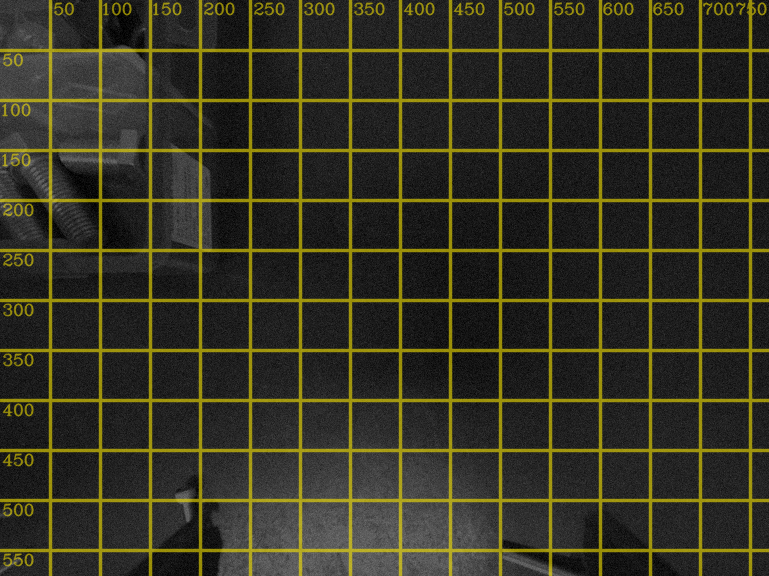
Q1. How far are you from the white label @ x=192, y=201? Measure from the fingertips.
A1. About 142mm

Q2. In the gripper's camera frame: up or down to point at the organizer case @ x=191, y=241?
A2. Up

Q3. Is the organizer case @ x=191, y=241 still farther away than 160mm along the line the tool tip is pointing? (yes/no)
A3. No

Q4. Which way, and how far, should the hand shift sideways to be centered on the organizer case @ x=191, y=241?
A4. Left by 83mm

